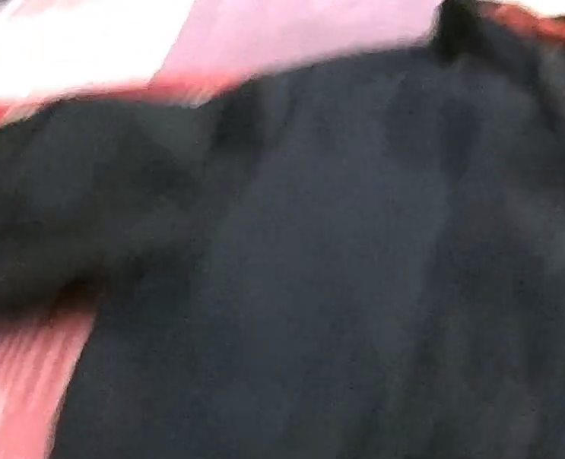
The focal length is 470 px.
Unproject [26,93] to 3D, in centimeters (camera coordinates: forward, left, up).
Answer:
(46.3, 27.3, 16.0)

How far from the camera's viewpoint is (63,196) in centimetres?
26.1

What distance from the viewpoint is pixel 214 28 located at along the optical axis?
0.498 metres

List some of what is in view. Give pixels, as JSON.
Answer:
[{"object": "jacket", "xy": [386, 362]}, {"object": "collar", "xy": [541, 26]}]

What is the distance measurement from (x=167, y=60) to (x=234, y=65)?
72mm

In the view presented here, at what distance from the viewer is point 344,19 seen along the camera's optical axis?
0.489 m

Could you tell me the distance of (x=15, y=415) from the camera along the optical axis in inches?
8.24

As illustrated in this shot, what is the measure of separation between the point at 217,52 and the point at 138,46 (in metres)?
0.096

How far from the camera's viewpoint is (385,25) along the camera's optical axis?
475mm

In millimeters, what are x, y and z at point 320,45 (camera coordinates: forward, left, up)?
(456, -35, 183)

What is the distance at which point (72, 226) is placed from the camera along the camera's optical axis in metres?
0.253

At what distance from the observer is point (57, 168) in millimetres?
269

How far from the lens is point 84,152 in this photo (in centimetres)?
27.3

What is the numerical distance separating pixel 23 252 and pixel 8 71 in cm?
38.1
